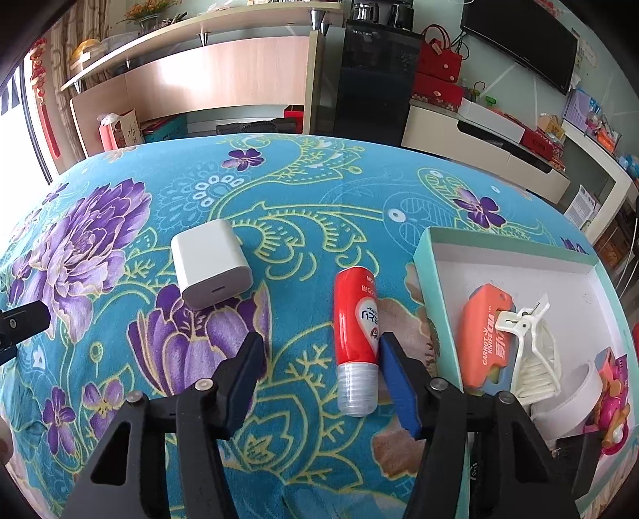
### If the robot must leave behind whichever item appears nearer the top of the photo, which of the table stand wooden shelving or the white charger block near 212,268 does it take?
the white charger block

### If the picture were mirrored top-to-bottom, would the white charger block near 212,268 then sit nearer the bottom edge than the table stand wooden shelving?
no

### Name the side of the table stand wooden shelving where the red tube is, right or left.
right

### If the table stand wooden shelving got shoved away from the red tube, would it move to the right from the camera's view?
no

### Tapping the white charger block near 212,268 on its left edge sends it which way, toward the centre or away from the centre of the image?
toward the centre

